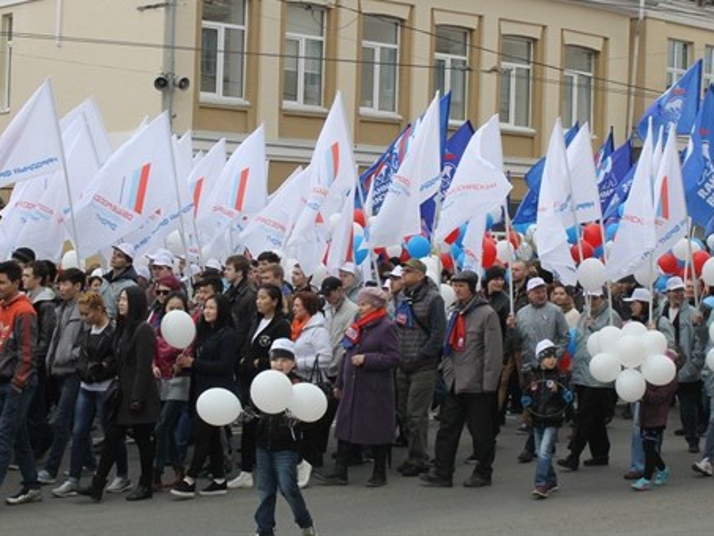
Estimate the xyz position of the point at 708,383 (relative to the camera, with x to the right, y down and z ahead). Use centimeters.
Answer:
(322, 106, 1425)

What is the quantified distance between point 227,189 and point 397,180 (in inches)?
132

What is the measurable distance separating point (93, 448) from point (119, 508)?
8.75 feet

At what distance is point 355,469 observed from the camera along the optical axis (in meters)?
14.3

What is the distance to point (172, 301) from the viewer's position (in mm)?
12869

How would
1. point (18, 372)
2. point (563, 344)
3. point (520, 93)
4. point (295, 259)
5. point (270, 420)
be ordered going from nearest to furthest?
point (270, 420)
point (18, 372)
point (563, 344)
point (295, 259)
point (520, 93)

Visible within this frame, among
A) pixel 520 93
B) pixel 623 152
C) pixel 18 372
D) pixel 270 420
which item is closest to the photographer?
pixel 270 420

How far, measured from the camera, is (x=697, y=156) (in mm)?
16152

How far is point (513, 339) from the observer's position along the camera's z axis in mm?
15061

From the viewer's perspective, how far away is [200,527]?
11438 mm

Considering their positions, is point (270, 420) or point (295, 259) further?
point (295, 259)

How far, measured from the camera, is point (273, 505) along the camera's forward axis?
34.0 ft

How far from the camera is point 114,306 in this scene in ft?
47.4

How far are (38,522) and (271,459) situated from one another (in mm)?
2240

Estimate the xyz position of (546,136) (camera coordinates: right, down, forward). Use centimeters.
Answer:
(444, -309, 3665)

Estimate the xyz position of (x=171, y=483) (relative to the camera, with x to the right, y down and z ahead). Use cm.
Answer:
(-153, 177, 1291)

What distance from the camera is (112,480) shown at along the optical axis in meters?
13.3

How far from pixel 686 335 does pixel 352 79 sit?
1838 centimetres

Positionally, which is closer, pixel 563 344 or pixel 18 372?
pixel 18 372

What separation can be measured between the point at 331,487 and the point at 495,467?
1.89 meters

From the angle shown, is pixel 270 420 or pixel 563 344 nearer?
pixel 270 420

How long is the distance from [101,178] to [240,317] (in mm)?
2904

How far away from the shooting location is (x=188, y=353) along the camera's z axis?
42.1 ft
